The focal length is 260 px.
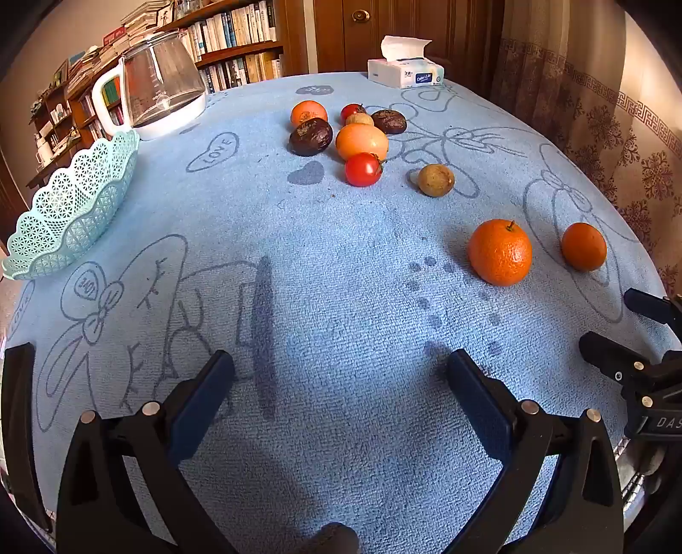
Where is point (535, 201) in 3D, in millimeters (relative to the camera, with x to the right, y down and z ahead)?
(180, -71, 183)

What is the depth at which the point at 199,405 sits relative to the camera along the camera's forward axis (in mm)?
74

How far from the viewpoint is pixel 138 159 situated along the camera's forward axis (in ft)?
0.85

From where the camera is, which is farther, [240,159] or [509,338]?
[240,159]

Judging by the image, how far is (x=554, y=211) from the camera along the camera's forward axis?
176mm

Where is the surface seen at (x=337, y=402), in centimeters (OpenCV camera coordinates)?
(0.0, 5.1, 10.0)

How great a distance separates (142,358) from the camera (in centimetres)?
10.9

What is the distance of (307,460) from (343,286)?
0.282ft

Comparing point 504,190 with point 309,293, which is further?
point 504,190

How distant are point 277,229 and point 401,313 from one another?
9.4 centimetres

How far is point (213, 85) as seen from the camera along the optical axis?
0.86 metres

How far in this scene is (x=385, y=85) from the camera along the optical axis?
38.5cm

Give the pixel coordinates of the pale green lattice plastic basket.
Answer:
(73,209)

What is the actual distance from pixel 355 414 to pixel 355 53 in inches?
51.00

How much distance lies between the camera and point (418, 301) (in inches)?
5.05

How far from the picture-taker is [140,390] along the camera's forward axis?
0.10 metres

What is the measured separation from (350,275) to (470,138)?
0.25 metres

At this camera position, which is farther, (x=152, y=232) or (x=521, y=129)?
(x=521, y=129)
